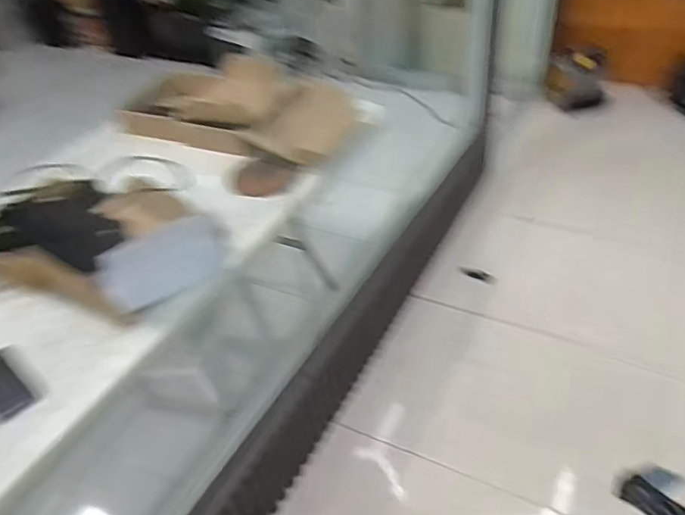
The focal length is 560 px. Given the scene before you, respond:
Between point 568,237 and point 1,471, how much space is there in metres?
2.161

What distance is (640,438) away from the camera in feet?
5.607

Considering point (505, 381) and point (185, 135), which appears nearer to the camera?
point (185, 135)

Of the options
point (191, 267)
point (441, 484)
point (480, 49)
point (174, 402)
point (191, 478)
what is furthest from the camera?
point (480, 49)

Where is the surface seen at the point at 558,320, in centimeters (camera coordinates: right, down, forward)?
(85.4, 25.0, 219.8)

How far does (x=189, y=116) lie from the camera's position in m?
1.528

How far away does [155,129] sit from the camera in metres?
1.512

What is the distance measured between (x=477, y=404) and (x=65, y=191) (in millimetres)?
1321

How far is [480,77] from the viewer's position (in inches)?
91.76

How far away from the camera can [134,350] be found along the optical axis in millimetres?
999

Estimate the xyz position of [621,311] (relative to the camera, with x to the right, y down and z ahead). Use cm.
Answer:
(104.1, 20.3, 207.6)

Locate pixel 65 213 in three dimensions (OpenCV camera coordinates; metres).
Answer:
(-0.635, -0.101, 1.294)

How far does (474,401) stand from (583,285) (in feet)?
2.557

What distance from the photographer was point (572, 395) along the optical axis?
1806 millimetres

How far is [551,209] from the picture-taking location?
2.539 metres

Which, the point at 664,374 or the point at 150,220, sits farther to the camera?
the point at 664,374

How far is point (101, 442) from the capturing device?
1.897 metres

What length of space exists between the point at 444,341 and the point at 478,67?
1.169 meters

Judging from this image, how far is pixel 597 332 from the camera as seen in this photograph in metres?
2.101

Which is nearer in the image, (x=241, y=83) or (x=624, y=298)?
(x=241, y=83)

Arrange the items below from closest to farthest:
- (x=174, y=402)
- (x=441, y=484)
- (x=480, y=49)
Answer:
(x=441, y=484)
(x=174, y=402)
(x=480, y=49)

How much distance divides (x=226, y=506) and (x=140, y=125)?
989 mm

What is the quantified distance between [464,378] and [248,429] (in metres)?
0.791
